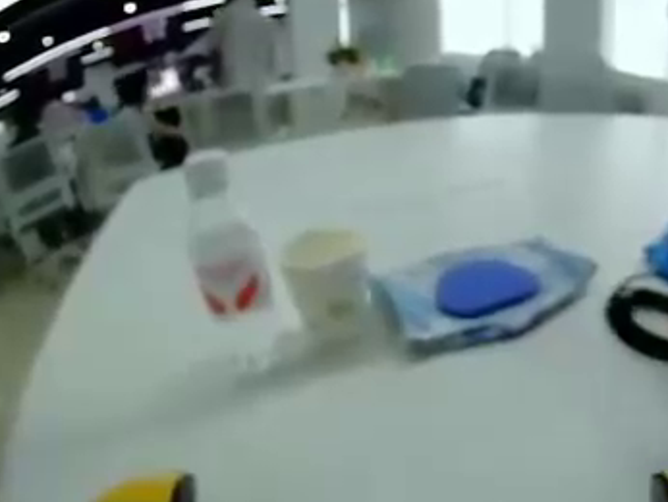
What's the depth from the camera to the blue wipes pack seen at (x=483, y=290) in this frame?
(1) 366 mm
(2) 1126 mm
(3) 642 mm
1
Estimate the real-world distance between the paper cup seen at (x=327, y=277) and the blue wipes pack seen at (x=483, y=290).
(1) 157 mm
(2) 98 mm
1
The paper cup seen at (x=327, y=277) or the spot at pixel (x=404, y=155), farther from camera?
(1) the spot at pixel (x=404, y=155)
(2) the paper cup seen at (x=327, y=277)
1
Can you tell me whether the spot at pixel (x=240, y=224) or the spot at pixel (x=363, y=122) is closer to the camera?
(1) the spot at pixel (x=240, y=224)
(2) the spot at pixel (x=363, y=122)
1
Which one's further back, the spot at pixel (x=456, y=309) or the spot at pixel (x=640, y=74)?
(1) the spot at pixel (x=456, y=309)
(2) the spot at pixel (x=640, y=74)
2
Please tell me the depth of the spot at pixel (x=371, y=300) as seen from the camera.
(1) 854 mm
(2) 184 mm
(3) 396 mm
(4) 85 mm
3
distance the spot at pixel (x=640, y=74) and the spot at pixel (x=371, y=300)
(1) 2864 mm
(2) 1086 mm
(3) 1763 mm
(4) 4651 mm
1
